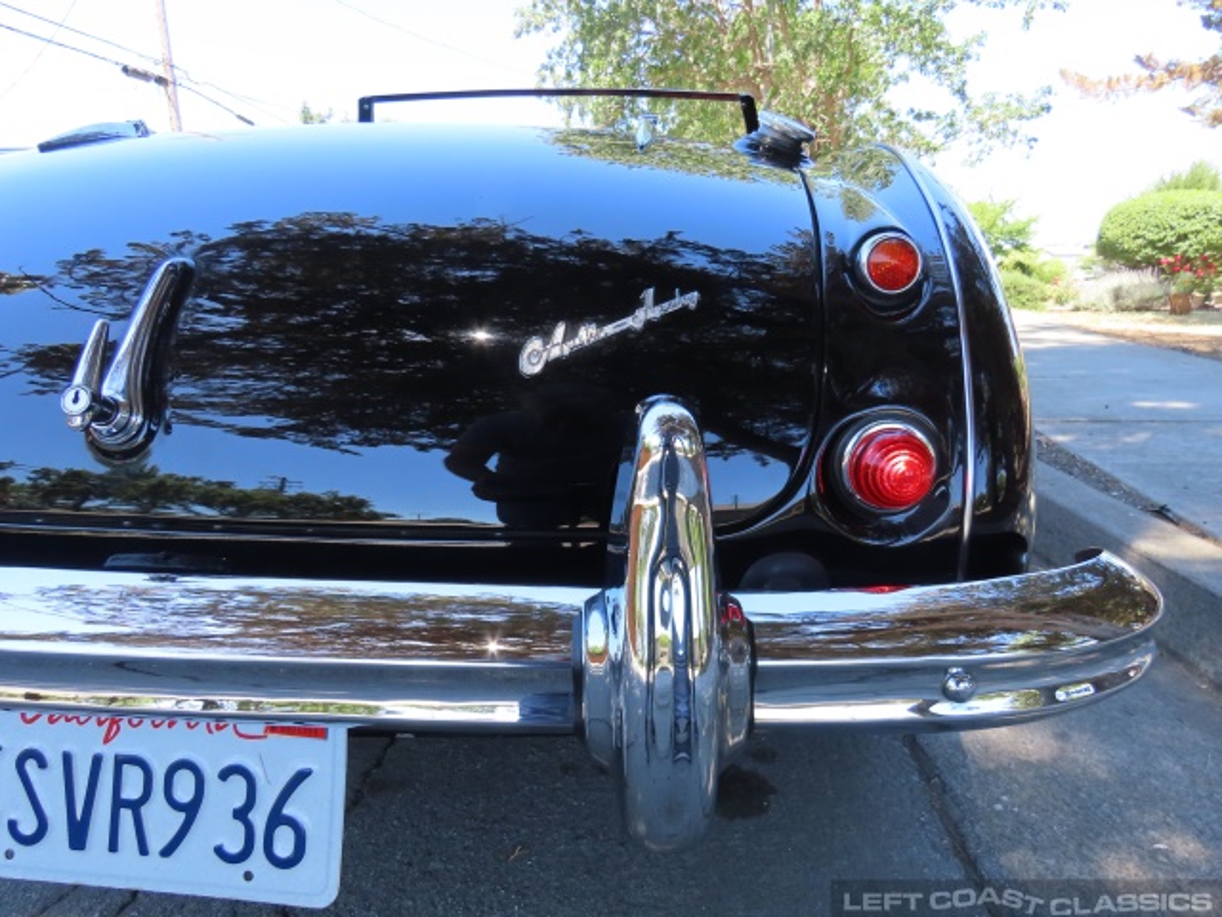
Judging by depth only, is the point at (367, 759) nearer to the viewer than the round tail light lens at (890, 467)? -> no
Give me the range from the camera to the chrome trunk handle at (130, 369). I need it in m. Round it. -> 0.99 meters from the camera.
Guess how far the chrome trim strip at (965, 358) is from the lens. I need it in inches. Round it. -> About 40 inches from the camera.
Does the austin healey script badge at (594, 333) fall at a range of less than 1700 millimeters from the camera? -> yes
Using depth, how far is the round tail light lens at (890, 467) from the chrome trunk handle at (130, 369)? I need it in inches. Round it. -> Estimated: 24 inches.
